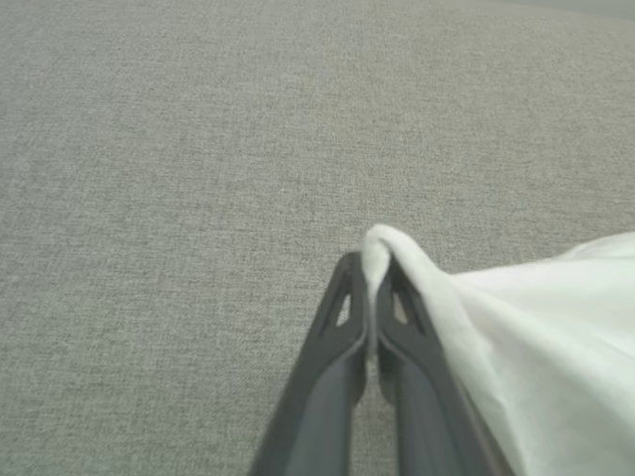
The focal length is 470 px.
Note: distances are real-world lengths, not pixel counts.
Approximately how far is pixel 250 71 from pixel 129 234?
123 millimetres

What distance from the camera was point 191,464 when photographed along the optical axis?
13.9cm

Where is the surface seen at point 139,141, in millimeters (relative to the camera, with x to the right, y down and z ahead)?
(-82, -45, 219)

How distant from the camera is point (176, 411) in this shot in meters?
0.146

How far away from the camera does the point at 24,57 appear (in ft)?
0.871

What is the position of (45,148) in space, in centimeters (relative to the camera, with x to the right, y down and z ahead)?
(-12.2, -4.1, 21.5)

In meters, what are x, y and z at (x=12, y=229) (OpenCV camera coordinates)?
(-0.118, -0.003, 0.185)

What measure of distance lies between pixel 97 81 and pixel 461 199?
7.74 inches

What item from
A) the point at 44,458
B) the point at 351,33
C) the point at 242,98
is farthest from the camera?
the point at 351,33

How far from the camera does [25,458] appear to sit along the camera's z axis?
0.453ft

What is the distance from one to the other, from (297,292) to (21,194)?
4.85 inches

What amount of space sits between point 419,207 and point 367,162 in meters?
0.035

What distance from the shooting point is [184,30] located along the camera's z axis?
0.290 m

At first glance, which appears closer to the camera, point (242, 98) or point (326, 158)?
point (326, 158)

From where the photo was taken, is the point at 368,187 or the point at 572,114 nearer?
the point at 368,187

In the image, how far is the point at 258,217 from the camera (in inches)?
7.56

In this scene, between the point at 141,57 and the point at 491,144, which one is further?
the point at 141,57

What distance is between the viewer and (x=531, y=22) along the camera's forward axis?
1.114 ft

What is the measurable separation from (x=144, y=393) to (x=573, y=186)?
0.200 meters

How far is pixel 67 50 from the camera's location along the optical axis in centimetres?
27.0

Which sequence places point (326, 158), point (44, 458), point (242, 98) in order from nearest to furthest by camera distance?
point (44, 458) → point (326, 158) → point (242, 98)

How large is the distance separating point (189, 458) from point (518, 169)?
0.183m

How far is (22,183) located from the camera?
0.659 ft
